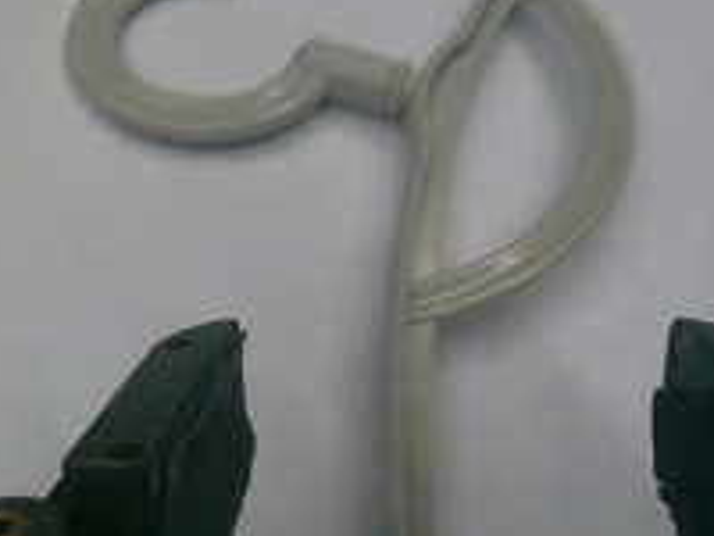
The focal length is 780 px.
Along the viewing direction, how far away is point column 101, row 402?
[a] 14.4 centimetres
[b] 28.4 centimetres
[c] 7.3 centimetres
a
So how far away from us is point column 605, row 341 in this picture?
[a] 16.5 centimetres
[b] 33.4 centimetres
a
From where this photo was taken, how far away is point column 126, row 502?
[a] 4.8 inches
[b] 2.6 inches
b
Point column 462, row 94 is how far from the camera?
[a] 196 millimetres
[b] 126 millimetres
a
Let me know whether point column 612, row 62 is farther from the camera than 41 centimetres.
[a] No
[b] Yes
a
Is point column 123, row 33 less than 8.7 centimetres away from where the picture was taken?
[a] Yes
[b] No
b
